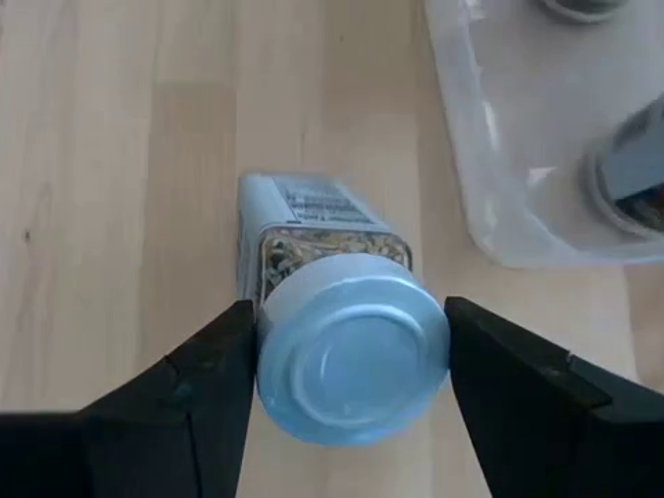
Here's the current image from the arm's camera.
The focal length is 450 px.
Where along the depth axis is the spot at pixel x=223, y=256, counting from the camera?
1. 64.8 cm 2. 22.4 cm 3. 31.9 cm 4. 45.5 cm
2. 22.4 cm

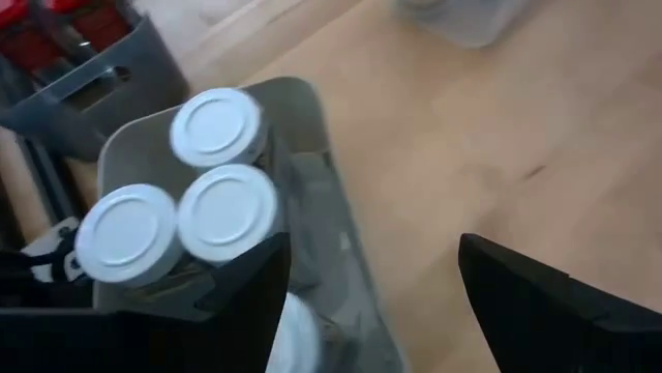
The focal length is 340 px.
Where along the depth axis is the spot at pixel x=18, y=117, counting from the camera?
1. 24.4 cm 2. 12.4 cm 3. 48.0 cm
1. 24.4 cm

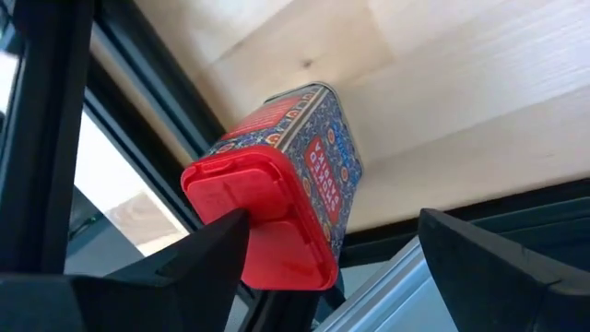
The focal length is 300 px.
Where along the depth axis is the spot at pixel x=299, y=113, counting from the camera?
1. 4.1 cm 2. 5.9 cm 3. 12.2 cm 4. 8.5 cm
3. 12.2 cm

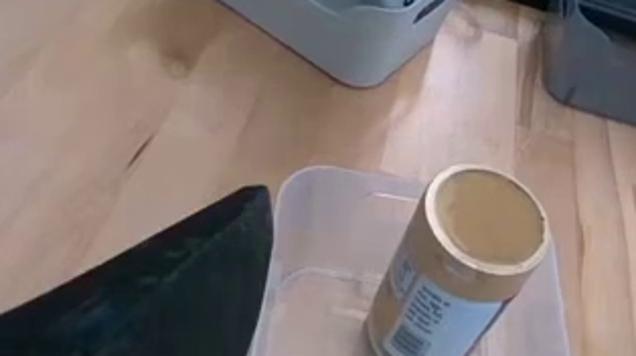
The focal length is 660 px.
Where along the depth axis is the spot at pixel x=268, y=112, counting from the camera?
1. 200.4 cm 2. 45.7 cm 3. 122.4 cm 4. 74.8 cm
2. 45.7 cm

